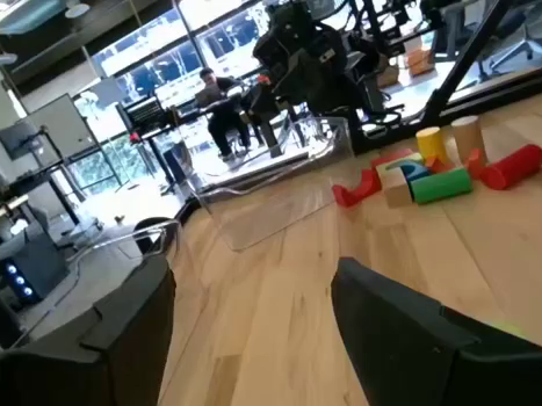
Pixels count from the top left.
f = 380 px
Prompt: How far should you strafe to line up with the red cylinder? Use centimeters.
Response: right: 28.9 centimeters

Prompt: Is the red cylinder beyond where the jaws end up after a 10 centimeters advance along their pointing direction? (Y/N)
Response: Y

